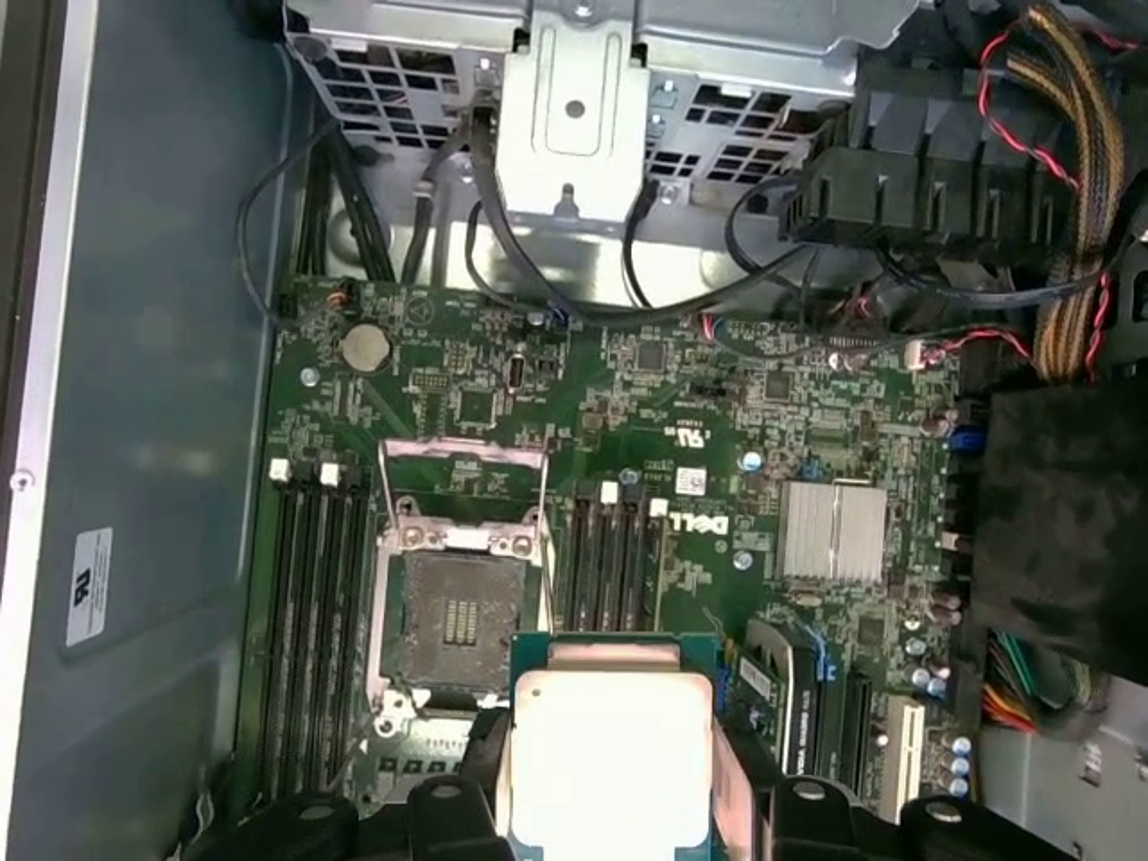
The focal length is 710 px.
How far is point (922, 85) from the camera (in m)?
0.239
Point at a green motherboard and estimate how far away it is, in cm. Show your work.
Location: (750, 503)
Endpoints: (255, 544), (938, 554)
Size in pixels = √((938 − 255)² + (554 − 544)²) = 683 px
Real size ≈ 30.2 cm
Distance = focal length × real size / size in pixels = 710 × 30.2 / 683 = 31.4 cm
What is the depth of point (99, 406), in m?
0.181
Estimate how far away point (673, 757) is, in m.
0.151
